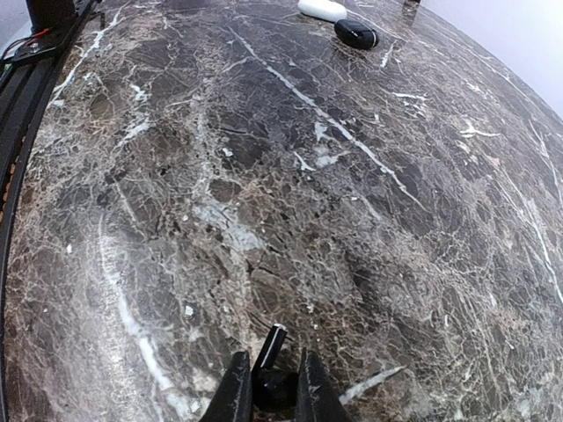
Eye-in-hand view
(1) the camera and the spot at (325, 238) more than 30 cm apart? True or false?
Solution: False.
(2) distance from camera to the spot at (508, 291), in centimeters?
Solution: 14.2 cm.
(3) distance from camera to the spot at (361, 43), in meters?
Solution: 0.288 m.
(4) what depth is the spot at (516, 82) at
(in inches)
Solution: 14.7 in.
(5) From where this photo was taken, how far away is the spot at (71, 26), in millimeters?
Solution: 269 mm.
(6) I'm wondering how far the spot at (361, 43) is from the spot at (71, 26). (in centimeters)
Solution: 35.3 cm.
